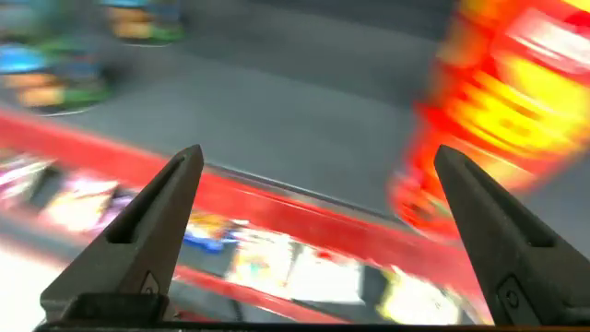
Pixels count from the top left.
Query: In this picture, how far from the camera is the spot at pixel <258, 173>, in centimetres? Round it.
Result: 26 cm
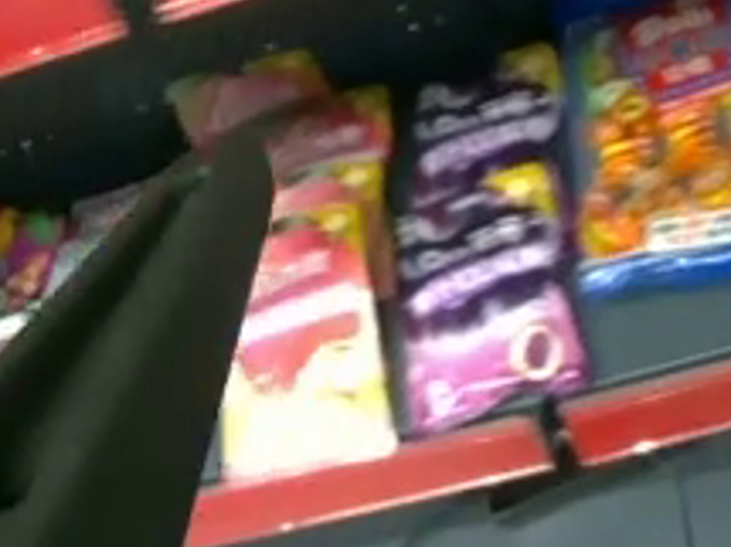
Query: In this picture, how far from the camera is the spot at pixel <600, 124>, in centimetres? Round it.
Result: 68 cm
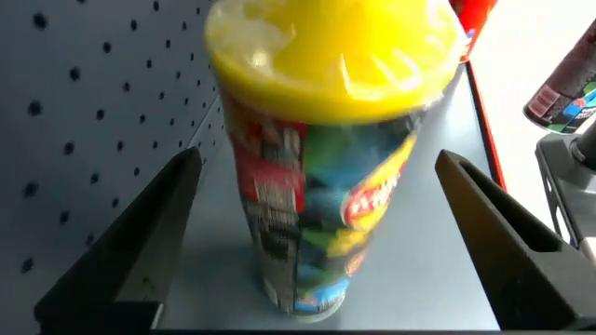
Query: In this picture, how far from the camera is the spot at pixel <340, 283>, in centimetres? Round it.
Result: 17 cm
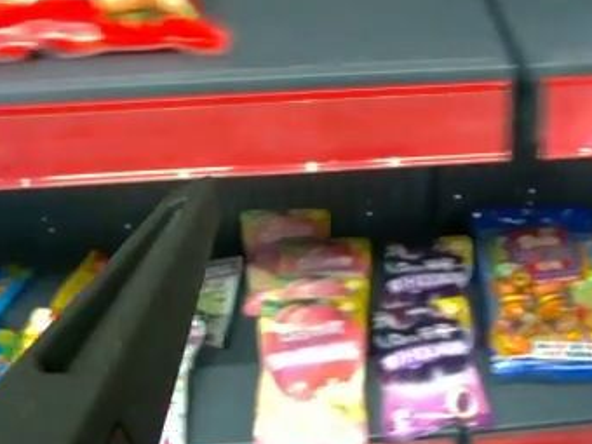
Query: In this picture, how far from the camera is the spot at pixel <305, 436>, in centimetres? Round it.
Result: 58 cm
